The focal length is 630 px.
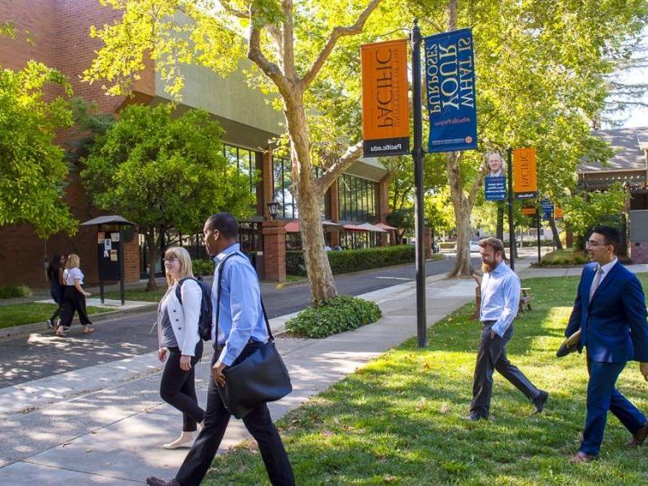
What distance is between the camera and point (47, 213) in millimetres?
12633

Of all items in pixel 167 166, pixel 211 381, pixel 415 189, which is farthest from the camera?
pixel 167 166

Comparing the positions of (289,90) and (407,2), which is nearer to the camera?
(289,90)

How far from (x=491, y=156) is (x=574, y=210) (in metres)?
15.6

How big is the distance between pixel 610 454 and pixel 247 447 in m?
2.71

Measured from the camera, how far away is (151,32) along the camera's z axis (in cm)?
1319

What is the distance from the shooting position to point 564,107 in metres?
21.3

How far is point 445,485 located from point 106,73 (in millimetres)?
12918

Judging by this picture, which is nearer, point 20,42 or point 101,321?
point 101,321

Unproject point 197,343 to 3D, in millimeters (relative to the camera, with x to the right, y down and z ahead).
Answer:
(-959, 759, 4732)

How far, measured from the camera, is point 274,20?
32.1 ft

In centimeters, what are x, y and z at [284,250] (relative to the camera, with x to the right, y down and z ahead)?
(-173, 32, 2723)

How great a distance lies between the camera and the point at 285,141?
60.0 feet

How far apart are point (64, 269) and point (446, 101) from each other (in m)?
7.75

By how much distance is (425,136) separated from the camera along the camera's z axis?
74.5 ft

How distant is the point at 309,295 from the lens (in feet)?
65.2

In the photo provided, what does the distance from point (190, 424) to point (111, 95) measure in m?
19.6

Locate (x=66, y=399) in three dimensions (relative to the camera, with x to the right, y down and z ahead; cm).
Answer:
(-290, 176, 703)

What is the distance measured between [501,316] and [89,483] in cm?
341

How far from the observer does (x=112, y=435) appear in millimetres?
5475

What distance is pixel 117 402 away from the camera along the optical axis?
6.72 metres

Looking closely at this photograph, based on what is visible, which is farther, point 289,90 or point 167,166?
point 167,166

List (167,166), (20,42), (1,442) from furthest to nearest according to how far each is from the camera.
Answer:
(20,42), (167,166), (1,442)
